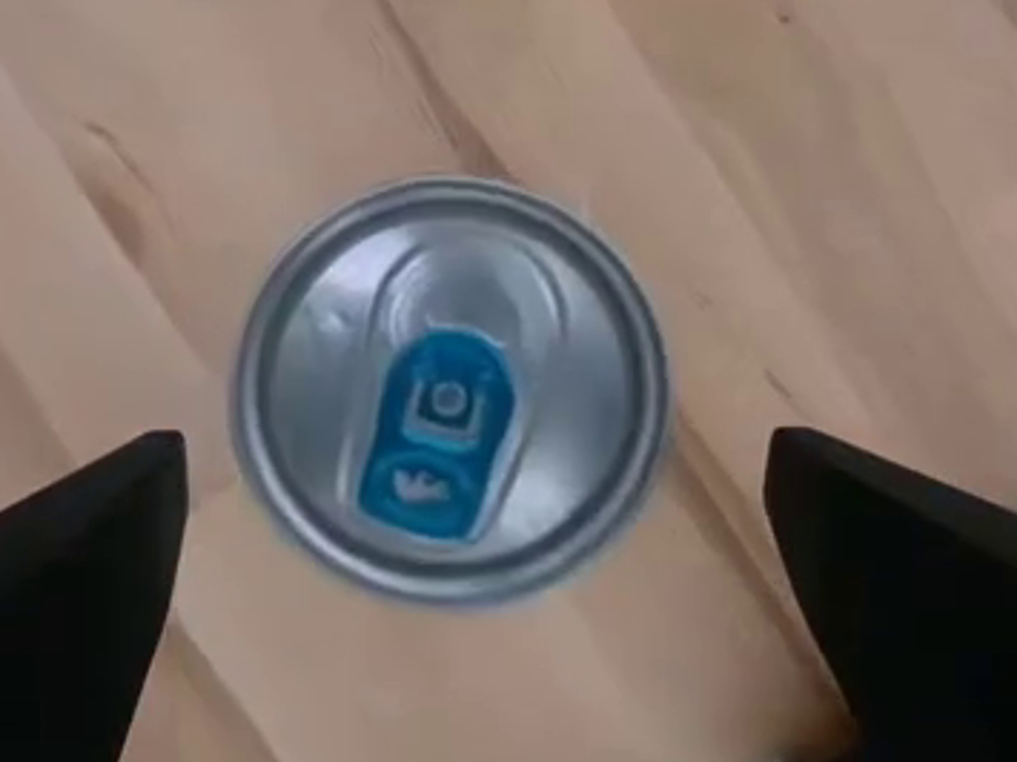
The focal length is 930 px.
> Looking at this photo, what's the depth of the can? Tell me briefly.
It's 24.6 cm away.
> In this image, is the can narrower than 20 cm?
yes
